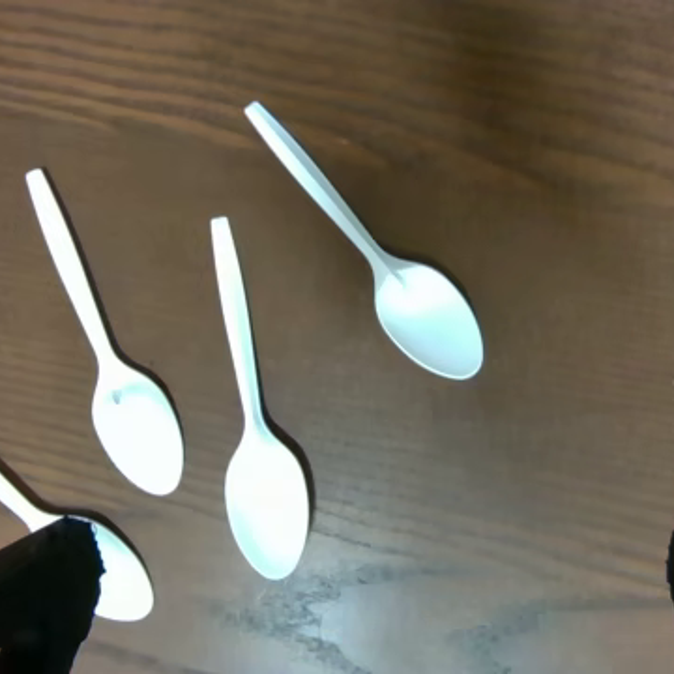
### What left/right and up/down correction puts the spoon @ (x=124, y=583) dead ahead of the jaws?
11.8 centimetres to the left / 15.5 centimetres down.

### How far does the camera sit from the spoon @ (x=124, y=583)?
28.3 centimetres.

